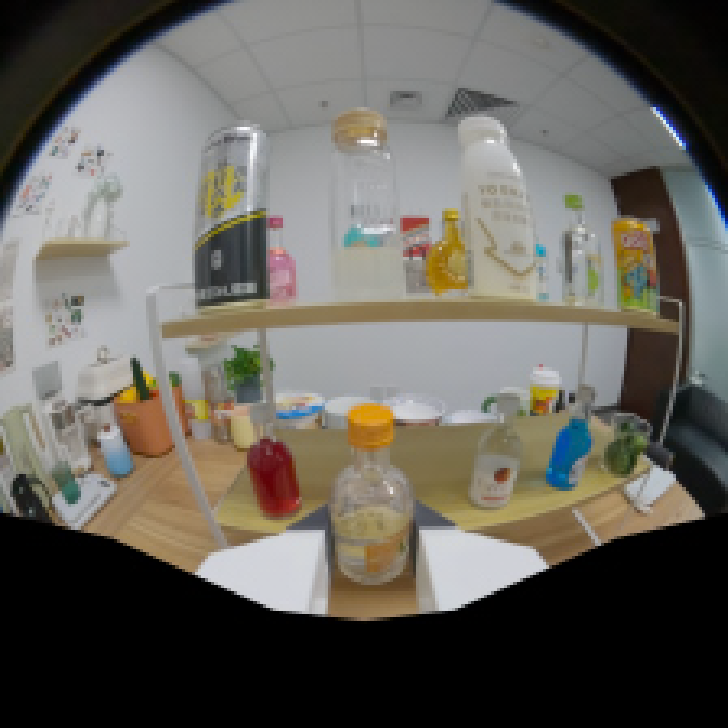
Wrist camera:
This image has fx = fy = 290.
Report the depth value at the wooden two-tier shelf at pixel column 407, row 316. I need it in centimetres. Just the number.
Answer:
14.7
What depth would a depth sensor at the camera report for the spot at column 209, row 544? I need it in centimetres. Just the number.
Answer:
32.1
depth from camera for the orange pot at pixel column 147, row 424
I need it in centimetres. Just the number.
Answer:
51.5
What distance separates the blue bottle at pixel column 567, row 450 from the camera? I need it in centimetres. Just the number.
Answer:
19.8
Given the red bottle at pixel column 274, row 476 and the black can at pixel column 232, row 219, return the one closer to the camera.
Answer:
black can
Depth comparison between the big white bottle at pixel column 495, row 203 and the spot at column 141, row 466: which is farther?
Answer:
spot at column 141, row 466
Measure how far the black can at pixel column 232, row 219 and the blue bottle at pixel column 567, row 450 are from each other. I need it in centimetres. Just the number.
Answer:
31.8
